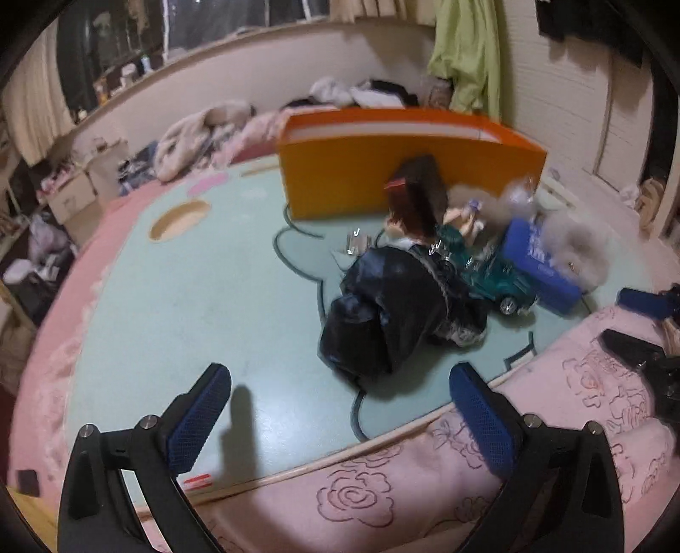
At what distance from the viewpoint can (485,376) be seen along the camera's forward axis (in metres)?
0.108

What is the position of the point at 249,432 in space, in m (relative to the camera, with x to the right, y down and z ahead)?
(-0.040, 0.064, 0.099)

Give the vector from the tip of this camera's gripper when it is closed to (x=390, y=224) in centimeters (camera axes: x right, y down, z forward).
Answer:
(3.0, -7.3, 1.9)

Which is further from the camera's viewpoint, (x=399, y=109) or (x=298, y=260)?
(x=399, y=109)

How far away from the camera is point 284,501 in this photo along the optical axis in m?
0.073

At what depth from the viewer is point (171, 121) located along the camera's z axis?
3.051 ft

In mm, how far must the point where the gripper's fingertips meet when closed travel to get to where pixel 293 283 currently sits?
55

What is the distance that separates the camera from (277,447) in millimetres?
95

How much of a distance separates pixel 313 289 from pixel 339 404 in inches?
2.77

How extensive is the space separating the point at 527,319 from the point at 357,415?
11.3cm

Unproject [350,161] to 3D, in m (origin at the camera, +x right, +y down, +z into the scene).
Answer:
(0.007, -0.083, 0.156)

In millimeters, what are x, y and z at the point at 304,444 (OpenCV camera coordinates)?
(-15, 65, 95)

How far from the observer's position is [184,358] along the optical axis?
124 millimetres

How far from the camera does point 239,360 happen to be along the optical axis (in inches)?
4.86

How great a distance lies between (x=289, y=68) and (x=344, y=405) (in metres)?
1.395

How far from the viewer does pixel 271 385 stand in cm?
11.4

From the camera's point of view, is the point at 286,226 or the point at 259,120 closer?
the point at 286,226

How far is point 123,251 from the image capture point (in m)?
0.206

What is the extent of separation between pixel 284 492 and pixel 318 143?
0.184 metres

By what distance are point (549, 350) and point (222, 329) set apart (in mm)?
181

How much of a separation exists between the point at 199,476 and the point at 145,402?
0.055 m

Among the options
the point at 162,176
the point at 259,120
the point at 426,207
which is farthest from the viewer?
the point at 162,176

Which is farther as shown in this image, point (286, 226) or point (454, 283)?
point (286, 226)

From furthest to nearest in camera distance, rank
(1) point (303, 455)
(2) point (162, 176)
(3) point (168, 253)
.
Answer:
1. (2) point (162, 176)
2. (3) point (168, 253)
3. (1) point (303, 455)

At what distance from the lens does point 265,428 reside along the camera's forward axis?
0.330ft

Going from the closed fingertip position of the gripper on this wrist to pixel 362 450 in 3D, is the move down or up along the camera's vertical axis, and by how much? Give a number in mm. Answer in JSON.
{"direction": "down", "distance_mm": 31}

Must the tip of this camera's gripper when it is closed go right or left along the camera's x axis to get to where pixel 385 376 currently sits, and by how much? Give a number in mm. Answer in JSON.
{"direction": "right", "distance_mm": 21}
